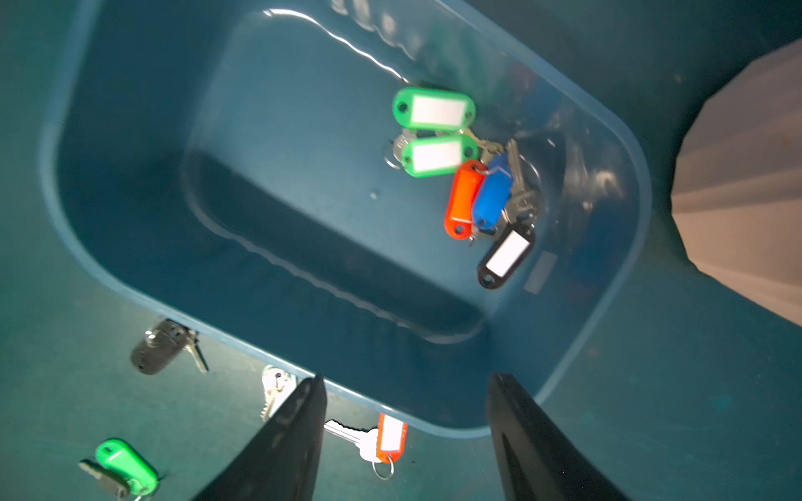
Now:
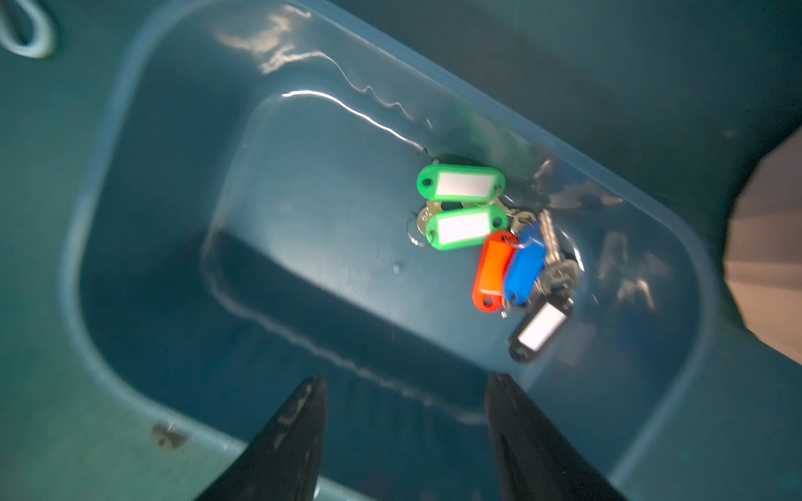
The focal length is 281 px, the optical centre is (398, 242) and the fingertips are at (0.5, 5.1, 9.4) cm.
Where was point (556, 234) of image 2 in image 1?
[522, 165]
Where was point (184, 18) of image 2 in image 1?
out of view
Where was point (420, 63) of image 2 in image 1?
out of view
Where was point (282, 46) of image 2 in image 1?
out of view
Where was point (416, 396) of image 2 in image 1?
[390, 317]
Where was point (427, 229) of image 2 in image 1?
[403, 156]
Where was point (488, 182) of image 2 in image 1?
[460, 109]
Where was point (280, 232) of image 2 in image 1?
[258, 156]
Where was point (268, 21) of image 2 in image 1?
out of view
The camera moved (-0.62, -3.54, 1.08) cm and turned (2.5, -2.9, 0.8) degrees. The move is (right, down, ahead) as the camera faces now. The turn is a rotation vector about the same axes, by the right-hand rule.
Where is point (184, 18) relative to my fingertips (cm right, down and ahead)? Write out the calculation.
In image 1: out of view, so can't triangulate
Depth ≈ 9.5 cm
Right of the camera ≈ -7.3 cm
Down from the camera ≈ -7.1 cm
From the fingertips = (right, down, depth) - fingertips = (-7.3, -7.1, 9.5) - (0.5, 5.1, 9.4) = (-7.8, -12.2, 0.1) cm
If I closed now, would that point be between the fingertips? no
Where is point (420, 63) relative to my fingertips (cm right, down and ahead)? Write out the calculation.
In image 1: out of view, so can't triangulate
Depth ≈ 11.8 cm
Right of the camera ≈ 0.9 cm
Down from the camera ≈ -7.0 cm
From the fingertips = (right, down, depth) - fingertips = (0.9, -7.0, 11.8) - (0.5, 5.1, 9.4) = (0.4, -12.1, 2.4) cm
If I closed now, would that point be between the fingertips? no
